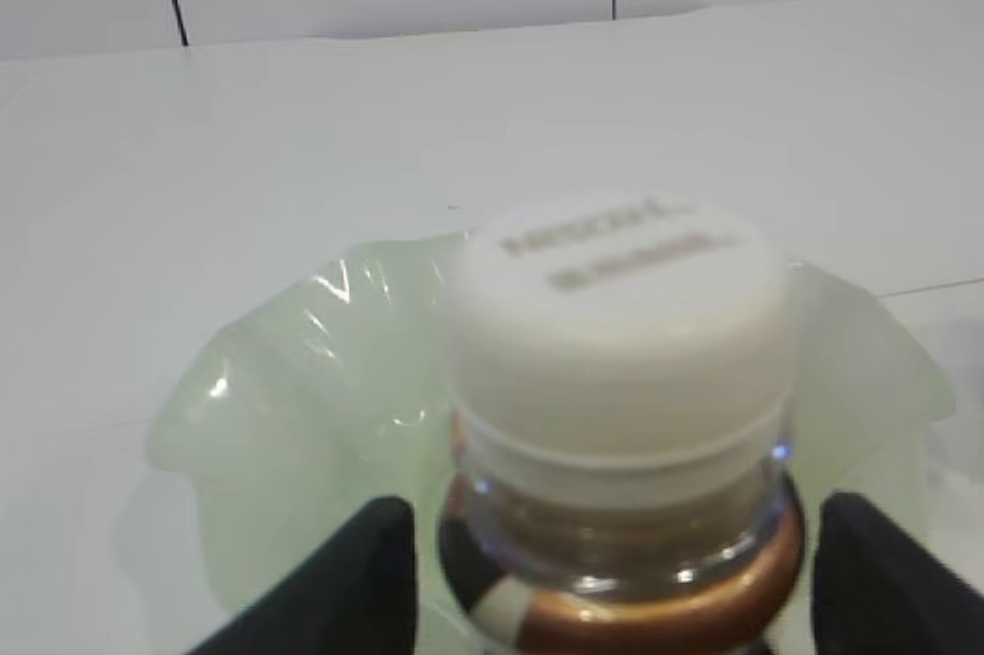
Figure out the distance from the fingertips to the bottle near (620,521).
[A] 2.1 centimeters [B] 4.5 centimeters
B
